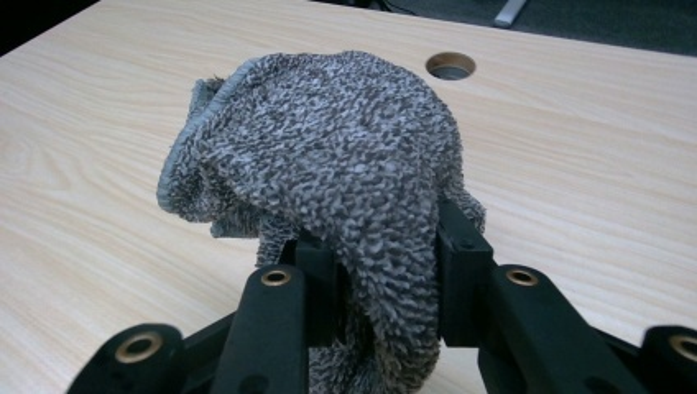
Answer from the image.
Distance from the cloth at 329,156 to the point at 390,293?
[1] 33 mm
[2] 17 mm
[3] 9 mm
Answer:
1
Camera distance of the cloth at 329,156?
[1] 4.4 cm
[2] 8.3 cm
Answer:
2
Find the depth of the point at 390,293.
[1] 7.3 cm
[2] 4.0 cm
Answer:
1
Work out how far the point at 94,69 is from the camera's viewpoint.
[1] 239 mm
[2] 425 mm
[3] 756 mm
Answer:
2
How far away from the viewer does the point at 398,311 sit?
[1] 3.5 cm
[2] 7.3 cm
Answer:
2
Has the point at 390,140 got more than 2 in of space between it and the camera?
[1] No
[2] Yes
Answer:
2
